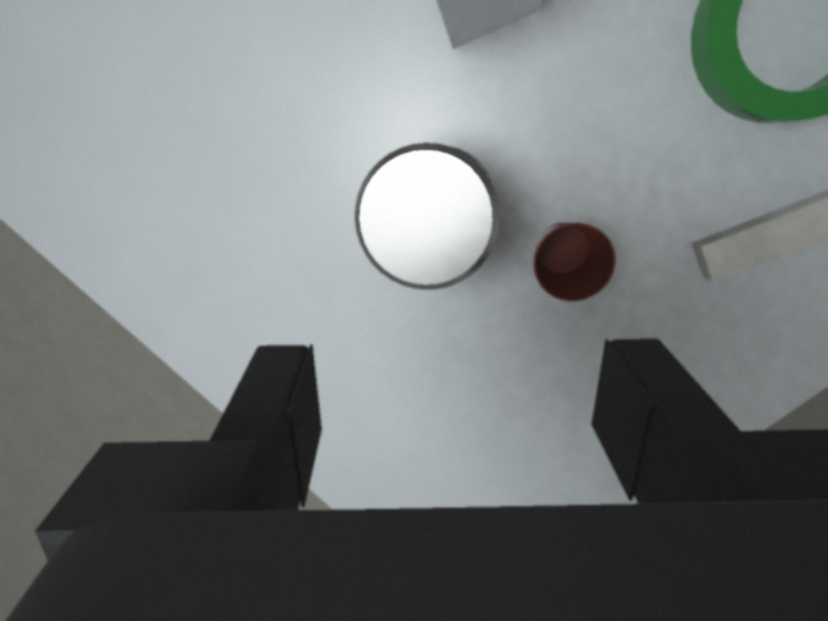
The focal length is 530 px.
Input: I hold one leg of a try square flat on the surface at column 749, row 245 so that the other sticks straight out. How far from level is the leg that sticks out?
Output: 90°
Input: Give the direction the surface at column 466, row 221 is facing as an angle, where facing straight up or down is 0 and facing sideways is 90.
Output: 0°
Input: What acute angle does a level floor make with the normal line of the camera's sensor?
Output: 72°
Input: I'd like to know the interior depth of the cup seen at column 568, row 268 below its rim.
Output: 5 centimetres
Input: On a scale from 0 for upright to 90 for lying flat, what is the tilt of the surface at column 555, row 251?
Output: 90°
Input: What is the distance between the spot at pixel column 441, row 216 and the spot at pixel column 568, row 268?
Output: 14 centimetres
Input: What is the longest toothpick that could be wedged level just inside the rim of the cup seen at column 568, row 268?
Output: 5 centimetres
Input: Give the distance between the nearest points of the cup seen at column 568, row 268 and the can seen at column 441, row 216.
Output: 3 centimetres
